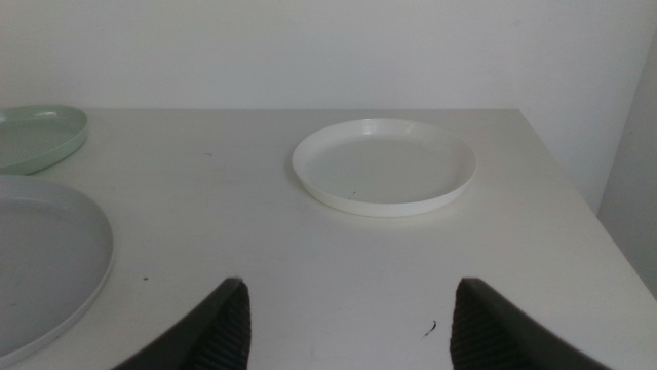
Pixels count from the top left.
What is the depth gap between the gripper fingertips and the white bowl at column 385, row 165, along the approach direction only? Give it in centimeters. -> The white bowl at column 385, row 165: 36.4 cm.
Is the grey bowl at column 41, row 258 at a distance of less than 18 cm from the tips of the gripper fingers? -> nope
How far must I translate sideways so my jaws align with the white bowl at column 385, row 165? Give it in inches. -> 2.0 in right, more or less.
